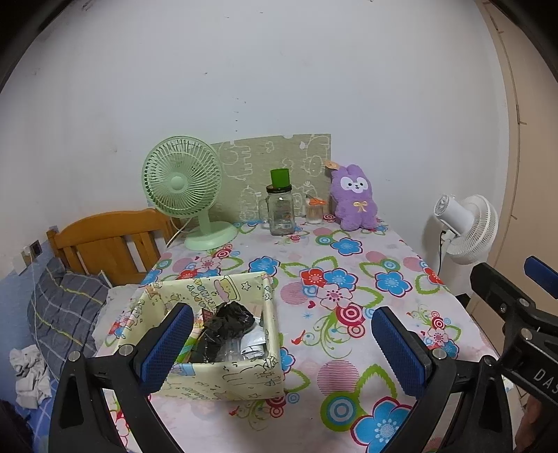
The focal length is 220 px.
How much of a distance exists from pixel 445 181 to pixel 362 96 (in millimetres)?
497

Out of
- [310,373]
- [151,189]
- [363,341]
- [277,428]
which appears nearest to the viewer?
[277,428]

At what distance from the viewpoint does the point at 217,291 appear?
0.296 meters

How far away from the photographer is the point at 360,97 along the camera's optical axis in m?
0.548

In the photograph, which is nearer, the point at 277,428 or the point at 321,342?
the point at 277,428

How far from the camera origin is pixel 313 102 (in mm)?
561

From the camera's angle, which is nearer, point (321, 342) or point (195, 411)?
point (195, 411)

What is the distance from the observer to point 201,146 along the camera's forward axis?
0.430 meters

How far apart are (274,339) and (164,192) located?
0.428 m

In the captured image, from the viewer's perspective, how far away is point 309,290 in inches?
15.65

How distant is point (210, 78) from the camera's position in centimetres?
50.1

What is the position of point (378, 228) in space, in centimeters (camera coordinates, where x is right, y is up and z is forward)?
(29.4, 4.8, 60.6)

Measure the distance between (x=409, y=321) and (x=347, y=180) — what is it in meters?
0.450

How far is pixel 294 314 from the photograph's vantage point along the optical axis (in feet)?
1.141

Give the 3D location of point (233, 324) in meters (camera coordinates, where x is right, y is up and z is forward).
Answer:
(-0.055, -0.094, 0.232)

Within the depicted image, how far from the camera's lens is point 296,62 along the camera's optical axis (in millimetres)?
492

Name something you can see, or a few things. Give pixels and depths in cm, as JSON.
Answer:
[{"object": "black crumpled bag", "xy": [232, 318], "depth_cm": 23.8}, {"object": "patterned storage box", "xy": [223, 379], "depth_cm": 17.7}]

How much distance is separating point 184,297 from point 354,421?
29.0 centimetres
